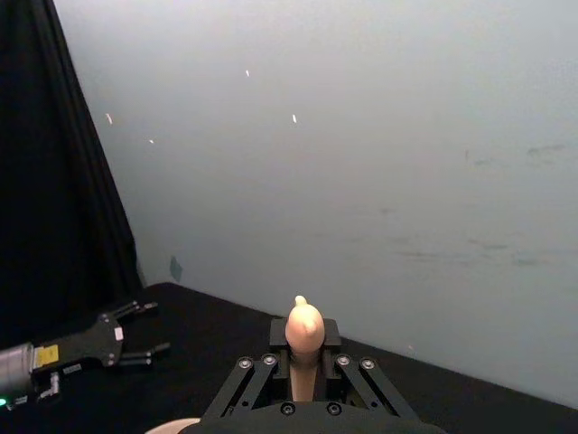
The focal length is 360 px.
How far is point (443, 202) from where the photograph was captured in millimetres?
421

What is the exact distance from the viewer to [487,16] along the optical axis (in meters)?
0.341

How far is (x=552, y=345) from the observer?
1.274 ft

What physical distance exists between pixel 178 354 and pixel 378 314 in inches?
13.83

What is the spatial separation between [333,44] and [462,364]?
17.70 inches

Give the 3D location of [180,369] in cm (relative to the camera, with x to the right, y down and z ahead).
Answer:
(-17.4, 24.7, 57.5)

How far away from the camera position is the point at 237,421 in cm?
9.5

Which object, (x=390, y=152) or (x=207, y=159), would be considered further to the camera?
(x=207, y=159)

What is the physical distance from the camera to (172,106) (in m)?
0.717

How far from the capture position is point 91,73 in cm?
90.1

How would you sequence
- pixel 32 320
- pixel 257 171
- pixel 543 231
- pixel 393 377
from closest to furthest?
pixel 543 231, pixel 393 377, pixel 257 171, pixel 32 320

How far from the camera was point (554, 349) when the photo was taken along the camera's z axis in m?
0.388

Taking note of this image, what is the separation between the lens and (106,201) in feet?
3.251

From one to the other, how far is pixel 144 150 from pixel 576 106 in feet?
2.623

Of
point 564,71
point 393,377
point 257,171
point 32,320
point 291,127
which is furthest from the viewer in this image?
point 32,320

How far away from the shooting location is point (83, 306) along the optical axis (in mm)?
1023

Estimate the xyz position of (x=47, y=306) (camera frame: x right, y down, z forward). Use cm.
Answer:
(-65.0, 24.0, 95.5)

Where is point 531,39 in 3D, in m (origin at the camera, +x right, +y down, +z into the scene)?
(0.225, -0.164, 0.325)

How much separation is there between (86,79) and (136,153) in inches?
10.51

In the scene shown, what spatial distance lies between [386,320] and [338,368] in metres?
0.426

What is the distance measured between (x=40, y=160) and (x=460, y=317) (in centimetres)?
103.1

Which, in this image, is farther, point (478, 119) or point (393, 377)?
point (393, 377)

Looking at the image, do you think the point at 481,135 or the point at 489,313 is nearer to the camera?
the point at 481,135
